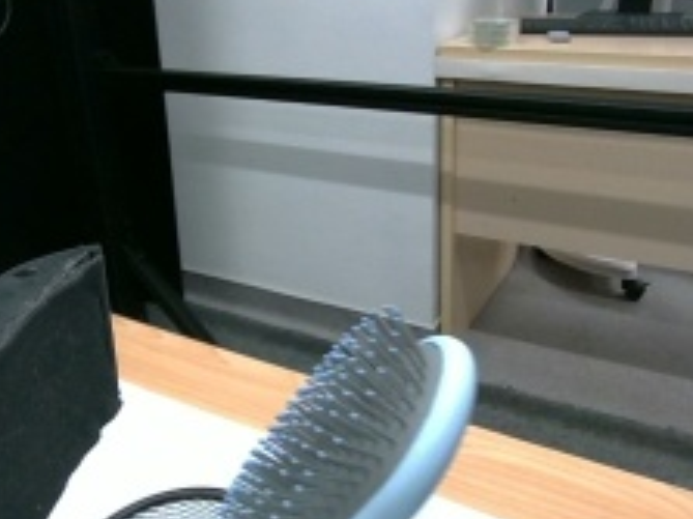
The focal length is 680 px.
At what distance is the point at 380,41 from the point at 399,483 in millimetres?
1291

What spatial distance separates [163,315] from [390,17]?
0.897 metres

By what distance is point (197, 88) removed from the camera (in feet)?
4.277

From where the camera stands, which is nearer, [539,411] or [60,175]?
[539,411]

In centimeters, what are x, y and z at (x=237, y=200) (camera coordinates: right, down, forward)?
(-27.9, -15.3, 173.8)

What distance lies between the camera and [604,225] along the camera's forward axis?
135.5cm

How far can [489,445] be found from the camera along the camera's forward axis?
48.3 cm

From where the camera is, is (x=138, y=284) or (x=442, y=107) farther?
(x=138, y=284)

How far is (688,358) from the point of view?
5.125 feet

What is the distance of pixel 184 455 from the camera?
1.510 feet

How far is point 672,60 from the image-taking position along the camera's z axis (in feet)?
3.755

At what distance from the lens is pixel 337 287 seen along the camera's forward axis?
5.553 ft

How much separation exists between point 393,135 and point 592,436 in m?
0.742

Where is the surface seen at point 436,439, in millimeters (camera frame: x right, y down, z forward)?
(24, 48, 183)

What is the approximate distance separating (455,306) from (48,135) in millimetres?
1023

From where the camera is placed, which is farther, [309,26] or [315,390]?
[309,26]

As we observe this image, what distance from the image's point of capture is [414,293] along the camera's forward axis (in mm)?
1594

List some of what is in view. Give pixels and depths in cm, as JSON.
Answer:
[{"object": "hairbrush", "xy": [355, 470], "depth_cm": 19.1}]
